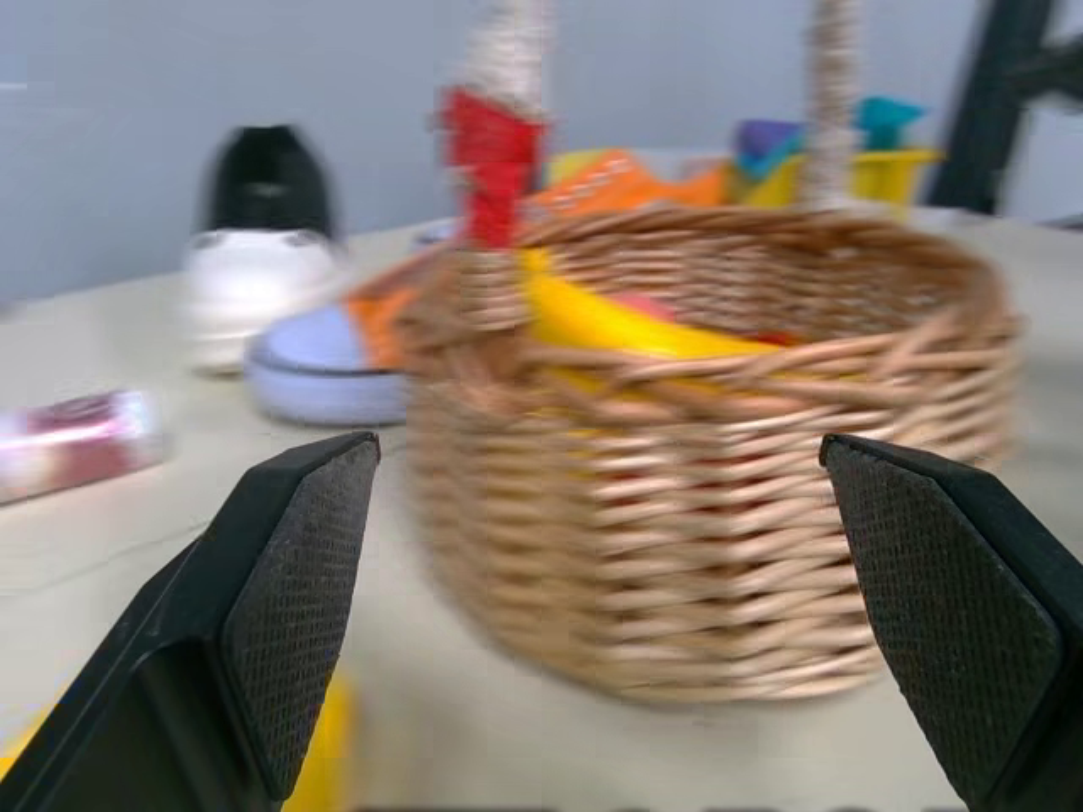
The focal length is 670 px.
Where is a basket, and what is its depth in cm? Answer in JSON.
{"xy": [633, 528], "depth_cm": 15.8}
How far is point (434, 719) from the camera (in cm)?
18.2
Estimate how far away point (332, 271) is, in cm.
40.9
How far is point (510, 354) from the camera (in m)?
0.156
